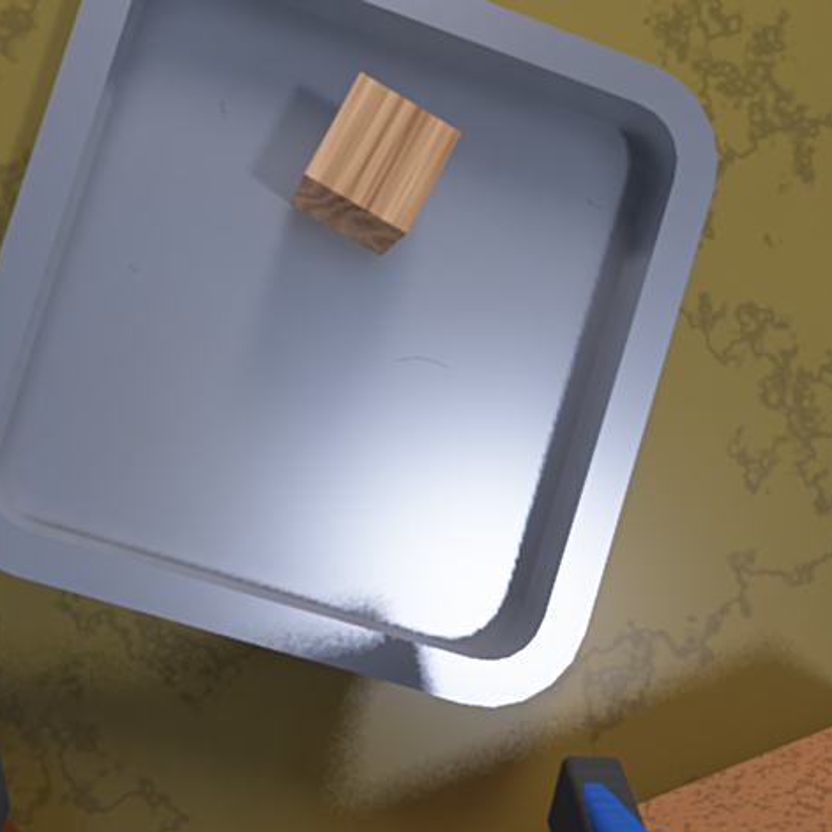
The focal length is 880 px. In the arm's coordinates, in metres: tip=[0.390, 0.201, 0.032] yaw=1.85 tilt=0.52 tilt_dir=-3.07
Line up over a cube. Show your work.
Cube: at (375, 166)
Going straight down, the gripper lands at: (253, 684)
Error right in the picture ≈ 0.016 m
Error up in the picture ≈ 0.091 m
Picture right, in the arm's axes = (cos(yaw), sin(yaw)) = (cos(1.85), sin(1.85)) = (-0.276, 0.961)
Picture up, in the arm's axes = (-sin(yaw), cos(yaw)) = (-0.961, -0.276)
Move = error right × picture right + error up × picture up = 0.016 × (-0.276, 0.961) + 0.091 × (-0.961, -0.276) = (-0.092, -0.010) m
Target = tip + move = (0.390, 0.201) + (-0.092, -0.010) = (0.298, 0.191) m
Distance to move = √((-0.092)² + (-0.010)²) = 0.093 m
Lined up before the move (within 0.02 m)? 0.093 ≥ 0.02, so no
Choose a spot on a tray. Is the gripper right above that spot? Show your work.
Tray: at (315, 364)
Going straight down, the gripper lands at: (253, 684)
Error right in the picture ≈ 0.010 m
Error up in the picture ≈ 0.060 m
Picture right, in the arm's axes = (cos(yaw), sin(yaw)) = (cos(1.85), sin(1.85)) = (-0.276, 0.961)
Picture up, in the arm's axes = (-sin(yaw), cos(yaw)) = (-0.961, -0.276)
Move = error right × picture right + error up × picture up = 0.010 × (-0.276, 0.961) + 0.060 × (-0.961, -0.276) = (-0.060, -0.007) m
Target = tip + move = (0.390, 0.201) + (-0.060, -0.007) = (0.330, 0.194) m
Distance to move = √((-0.060)² + (-0.007)²) = 0.060 m
Lined up (within 0.02 m)? 0.060 ≥ 0.02, so no
